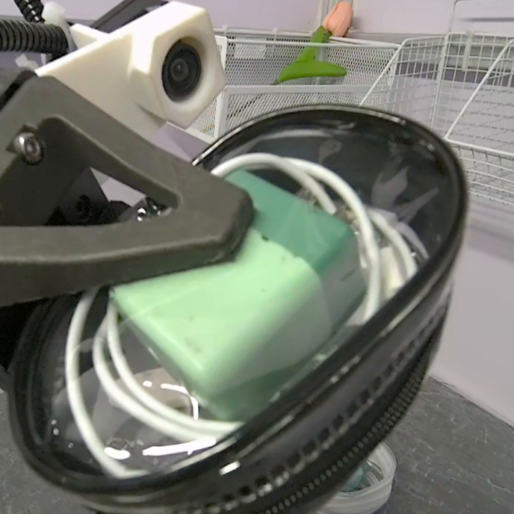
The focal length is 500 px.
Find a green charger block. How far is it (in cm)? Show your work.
Pixel: (232, 323)
Edge pixels: (166, 368), (325, 213)
Span in the image = sqrt((325 - 166)^2 + (368 - 213)^2) = 222 px
Real span ≈ 4.3 cm
Depth = focal length * real span / span in the image = 500 * 4.3 / 222 = 9.7 cm
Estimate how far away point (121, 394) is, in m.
0.096
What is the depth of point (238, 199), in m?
0.105
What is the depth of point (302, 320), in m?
0.094
